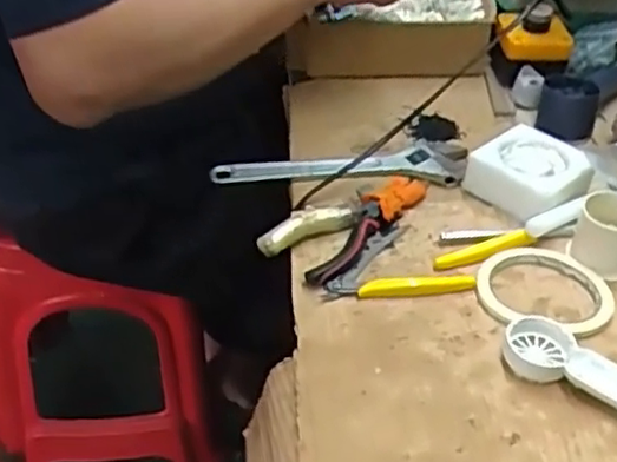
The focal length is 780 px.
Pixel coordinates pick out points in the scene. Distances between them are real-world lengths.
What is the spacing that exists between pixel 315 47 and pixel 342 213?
0.195 m

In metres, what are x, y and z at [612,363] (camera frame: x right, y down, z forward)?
(0.210, 0.091, 0.527)

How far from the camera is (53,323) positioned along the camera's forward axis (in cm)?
131.9

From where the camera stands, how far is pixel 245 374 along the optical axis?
3.851 ft

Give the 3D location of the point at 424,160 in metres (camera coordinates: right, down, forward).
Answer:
(0.106, -0.064, 0.704)

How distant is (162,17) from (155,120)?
16.1 cm

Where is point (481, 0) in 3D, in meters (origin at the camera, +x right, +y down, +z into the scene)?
(0.189, -0.252, 0.840)

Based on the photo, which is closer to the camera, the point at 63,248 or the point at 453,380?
the point at 453,380

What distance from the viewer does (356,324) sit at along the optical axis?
56.8 centimetres

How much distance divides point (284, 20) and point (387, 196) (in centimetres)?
20.1

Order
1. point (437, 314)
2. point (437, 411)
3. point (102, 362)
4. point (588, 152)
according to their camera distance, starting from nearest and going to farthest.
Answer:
point (437, 411), point (437, 314), point (588, 152), point (102, 362)

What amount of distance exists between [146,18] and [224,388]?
2.413 ft

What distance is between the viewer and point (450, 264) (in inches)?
24.26

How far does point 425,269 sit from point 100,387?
89.6cm

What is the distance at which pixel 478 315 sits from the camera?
57.7 cm

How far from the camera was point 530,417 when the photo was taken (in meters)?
0.502

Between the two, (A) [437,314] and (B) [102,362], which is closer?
(A) [437,314]

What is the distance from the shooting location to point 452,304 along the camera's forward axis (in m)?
0.587

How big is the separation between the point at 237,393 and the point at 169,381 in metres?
0.120

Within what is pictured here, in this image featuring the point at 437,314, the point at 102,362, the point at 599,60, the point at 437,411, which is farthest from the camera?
the point at 102,362

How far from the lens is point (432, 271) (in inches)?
24.18

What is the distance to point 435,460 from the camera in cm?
47.6
